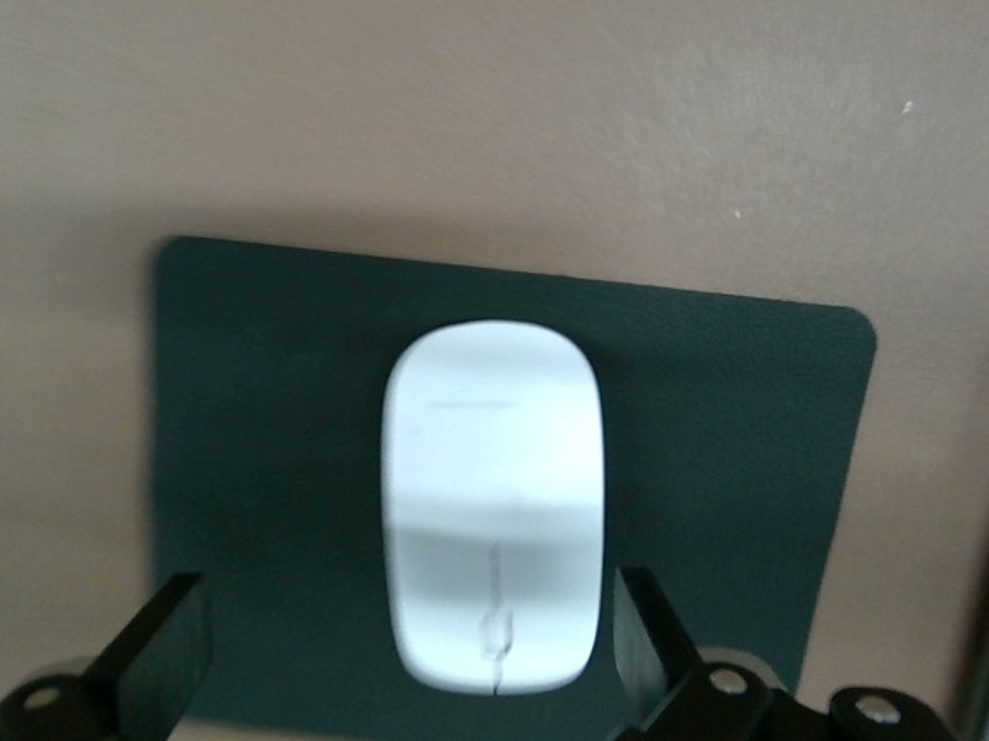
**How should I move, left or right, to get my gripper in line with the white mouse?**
Right for the white mouse.

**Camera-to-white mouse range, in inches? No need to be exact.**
The white mouse sits about 7 inches away.

